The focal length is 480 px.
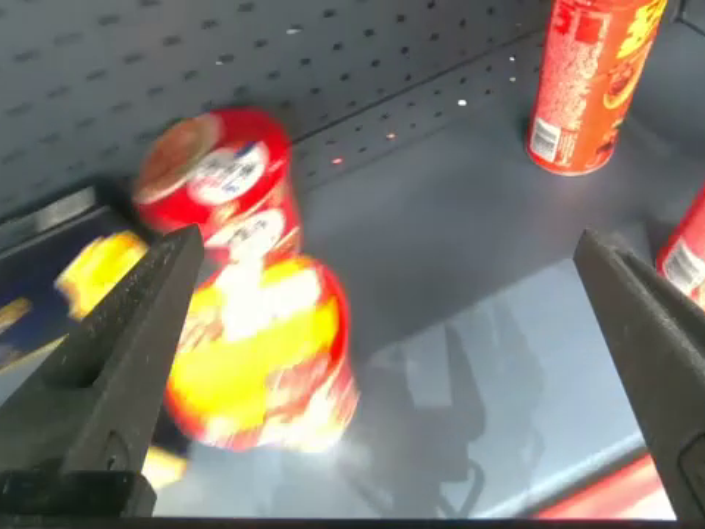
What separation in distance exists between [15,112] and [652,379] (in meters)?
0.334

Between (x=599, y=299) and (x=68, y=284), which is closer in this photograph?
(x=599, y=299)

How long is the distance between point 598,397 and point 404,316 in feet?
0.435

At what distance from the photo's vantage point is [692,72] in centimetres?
43.2

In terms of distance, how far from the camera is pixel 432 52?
375mm

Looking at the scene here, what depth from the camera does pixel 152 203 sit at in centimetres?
29.5

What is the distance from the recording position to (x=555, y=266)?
1.141 feet

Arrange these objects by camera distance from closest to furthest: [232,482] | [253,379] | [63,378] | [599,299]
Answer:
[63,378], [599,299], [253,379], [232,482]

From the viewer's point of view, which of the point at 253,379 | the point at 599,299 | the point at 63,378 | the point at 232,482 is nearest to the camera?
the point at 63,378

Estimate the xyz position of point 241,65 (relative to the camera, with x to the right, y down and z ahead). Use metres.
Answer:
(-0.074, -0.132, 0.319)

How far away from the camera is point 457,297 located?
34.6 cm

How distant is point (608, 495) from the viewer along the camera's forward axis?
0.268m

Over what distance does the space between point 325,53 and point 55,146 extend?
0.188 m

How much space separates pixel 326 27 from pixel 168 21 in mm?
102

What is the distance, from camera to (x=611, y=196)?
0.372 metres

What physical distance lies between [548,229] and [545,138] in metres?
0.071

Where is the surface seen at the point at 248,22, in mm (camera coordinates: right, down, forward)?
(-65, -151, 301)

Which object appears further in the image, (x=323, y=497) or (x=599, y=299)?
(x=323, y=497)

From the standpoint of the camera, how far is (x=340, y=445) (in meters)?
0.304

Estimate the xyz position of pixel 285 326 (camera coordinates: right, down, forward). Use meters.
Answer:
(-0.033, 0.030, 0.233)

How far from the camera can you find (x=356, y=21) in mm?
331

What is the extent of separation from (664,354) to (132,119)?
0.323 metres

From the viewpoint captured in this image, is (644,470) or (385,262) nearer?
(644,470)
